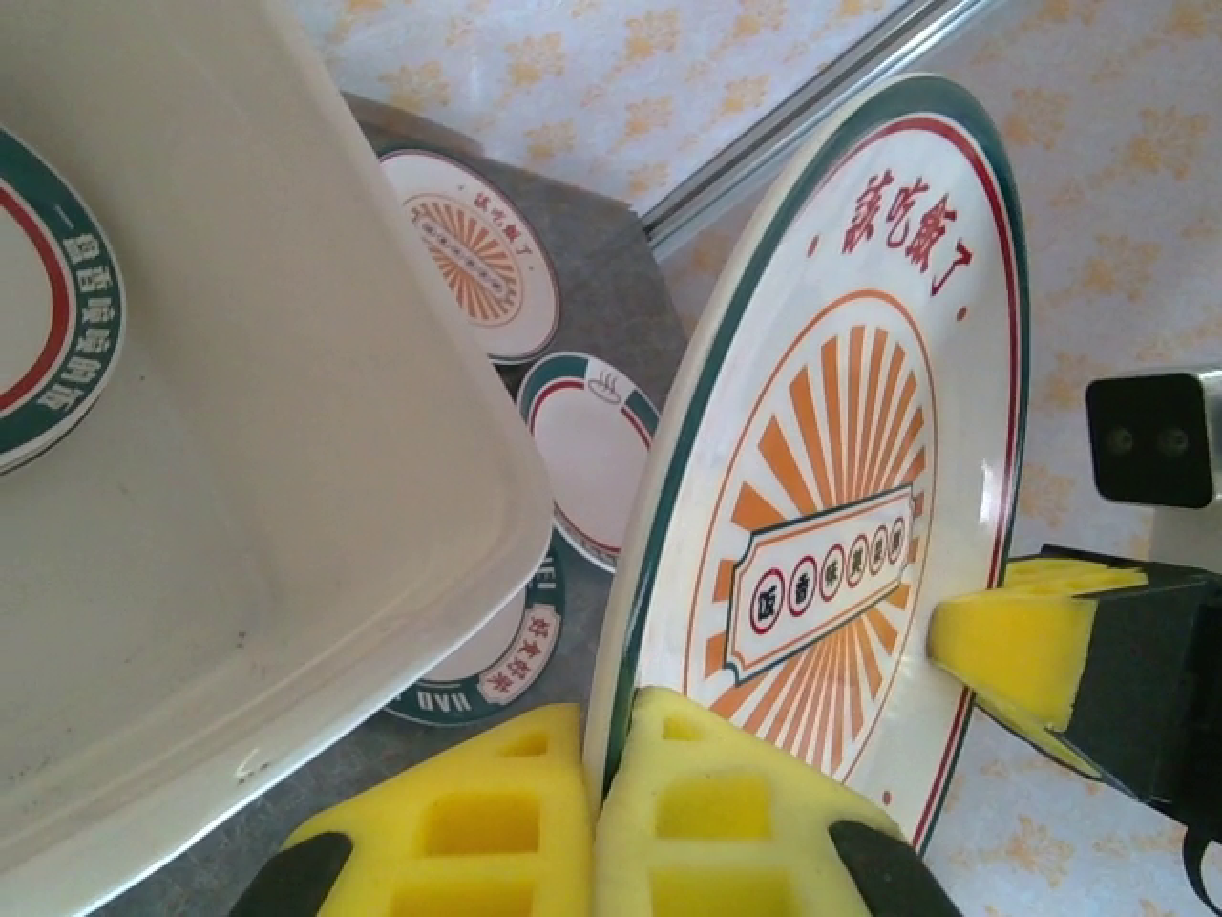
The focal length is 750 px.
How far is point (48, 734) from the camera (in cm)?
28.0
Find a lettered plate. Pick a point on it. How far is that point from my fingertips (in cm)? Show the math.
Where the fingertips would meet: pixel (611, 738), depth ≈ 9.4 cm
Lettered plate: pixel (485, 249), depth ≈ 58.1 cm
Forward = object depth − fingertip depth = 58.1 − 9.4 = 48.7 cm
Right of the fingertips ≈ -9.1 cm
Down from the fingertips ≈ -19.8 cm
Total distance = √(forward² + right² + down²) = √(48.7² + (-9.1)² + (-19.8)²) = 53.4 cm
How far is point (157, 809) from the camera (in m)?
0.149
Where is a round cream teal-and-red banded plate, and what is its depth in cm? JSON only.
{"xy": [829, 488], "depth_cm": 14.2}
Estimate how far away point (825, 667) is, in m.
0.155
